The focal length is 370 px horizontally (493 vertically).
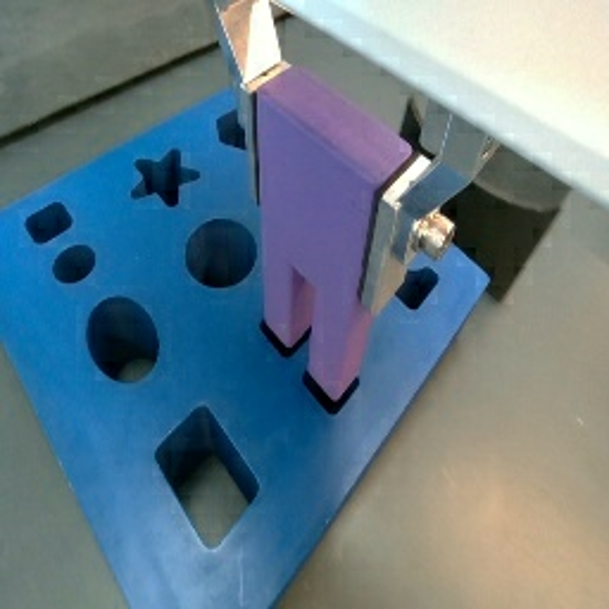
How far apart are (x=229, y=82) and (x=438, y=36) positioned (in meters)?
0.371

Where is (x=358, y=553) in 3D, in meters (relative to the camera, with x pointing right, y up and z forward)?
(0.033, -0.099, 0.198)

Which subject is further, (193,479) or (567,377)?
(567,377)

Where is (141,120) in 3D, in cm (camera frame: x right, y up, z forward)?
(-15.0, 13.5, 35.5)

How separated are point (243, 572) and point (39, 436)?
0.145 metres

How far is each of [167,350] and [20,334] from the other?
0.243 feet

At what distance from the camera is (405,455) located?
0.226 metres

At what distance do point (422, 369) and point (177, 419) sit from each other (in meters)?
0.125

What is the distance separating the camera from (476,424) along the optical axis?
0.239m

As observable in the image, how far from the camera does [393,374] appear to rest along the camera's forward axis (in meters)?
0.195

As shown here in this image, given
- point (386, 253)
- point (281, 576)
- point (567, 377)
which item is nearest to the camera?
point (386, 253)

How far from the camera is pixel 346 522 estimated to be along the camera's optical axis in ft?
0.673

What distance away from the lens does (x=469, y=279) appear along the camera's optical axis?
23.0 cm

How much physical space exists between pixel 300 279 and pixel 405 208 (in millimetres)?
71

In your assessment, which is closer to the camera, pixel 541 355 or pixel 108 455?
pixel 108 455

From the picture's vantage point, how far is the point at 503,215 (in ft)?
0.850

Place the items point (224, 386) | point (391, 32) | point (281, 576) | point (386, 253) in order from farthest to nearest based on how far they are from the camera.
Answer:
point (224, 386), point (281, 576), point (386, 253), point (391, 32)

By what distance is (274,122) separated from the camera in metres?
0.128

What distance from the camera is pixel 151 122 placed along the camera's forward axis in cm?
35.4

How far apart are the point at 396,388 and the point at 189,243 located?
136 millimetres

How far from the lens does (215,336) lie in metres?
0.196

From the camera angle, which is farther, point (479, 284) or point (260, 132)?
point (479, 284)

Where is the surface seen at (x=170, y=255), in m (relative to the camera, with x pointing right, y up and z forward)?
(-0.074, 0.023, 0.218)
